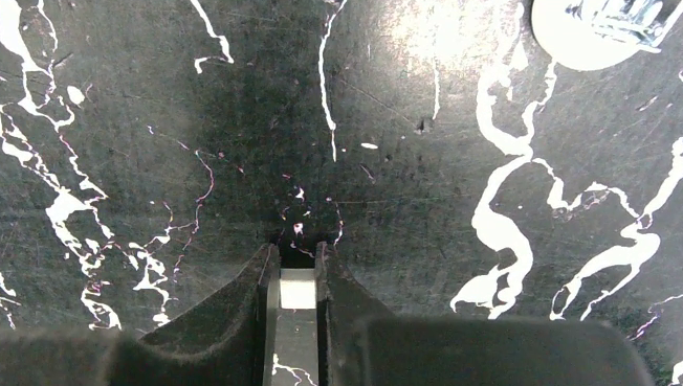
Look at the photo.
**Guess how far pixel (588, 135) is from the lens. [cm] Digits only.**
12.9

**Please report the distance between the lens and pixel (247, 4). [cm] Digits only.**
10.5

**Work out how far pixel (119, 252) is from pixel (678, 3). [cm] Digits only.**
16.5

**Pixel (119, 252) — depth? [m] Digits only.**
0.148

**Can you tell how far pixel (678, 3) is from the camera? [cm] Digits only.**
9.8

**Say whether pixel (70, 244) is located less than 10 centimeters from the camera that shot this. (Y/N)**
N.

